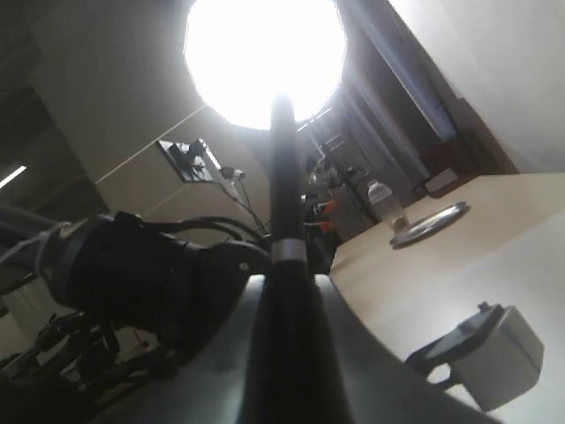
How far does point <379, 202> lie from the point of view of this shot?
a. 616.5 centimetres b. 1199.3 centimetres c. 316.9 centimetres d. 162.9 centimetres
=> d
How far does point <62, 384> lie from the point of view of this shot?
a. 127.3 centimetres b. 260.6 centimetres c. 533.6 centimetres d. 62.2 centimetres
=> a
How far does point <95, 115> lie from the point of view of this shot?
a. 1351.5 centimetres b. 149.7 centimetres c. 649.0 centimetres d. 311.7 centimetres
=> d
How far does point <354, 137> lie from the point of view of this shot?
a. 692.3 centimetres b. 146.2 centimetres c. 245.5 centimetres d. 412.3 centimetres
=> d
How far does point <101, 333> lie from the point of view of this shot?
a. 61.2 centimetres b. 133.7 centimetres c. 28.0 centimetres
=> b
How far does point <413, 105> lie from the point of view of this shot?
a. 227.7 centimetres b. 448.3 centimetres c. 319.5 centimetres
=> c
